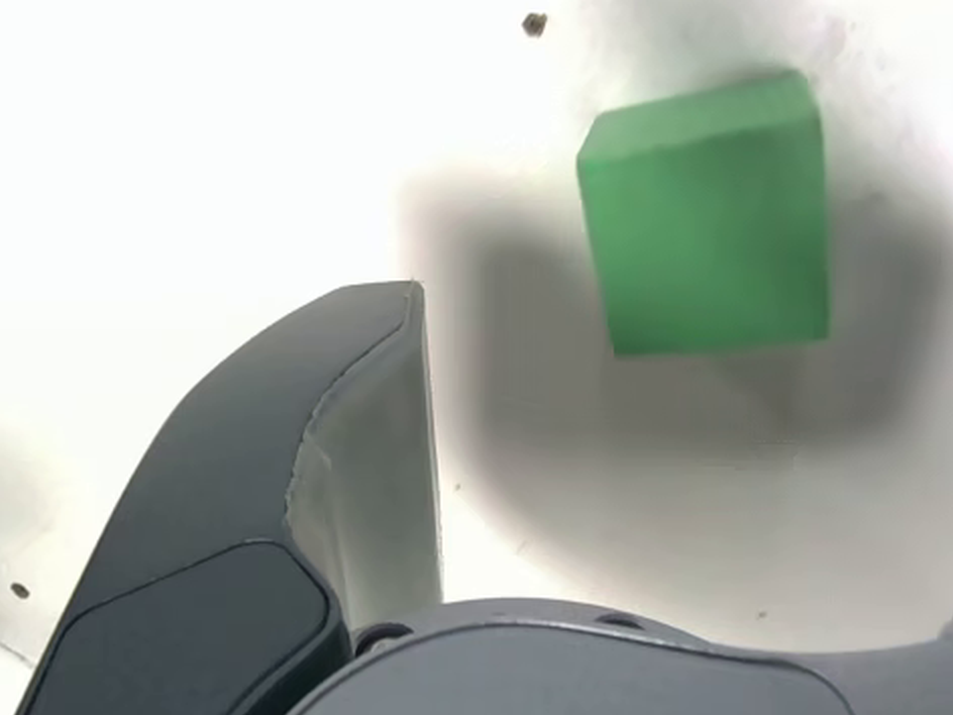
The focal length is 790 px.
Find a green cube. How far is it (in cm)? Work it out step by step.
Pixel: (707, 211)
Opposite edges: (586, 228), (827, 201)
Span in pixels = sqrt((827 - 586)^2 + (228 - 201)^2) = 243 px
Real span: about 3.9 cm
Depth = focal length * real span / span in pixels = 790 * 3.9 / 243 = 12.7 cm
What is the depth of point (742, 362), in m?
0.189
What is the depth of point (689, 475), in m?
0.209
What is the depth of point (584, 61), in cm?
16.7
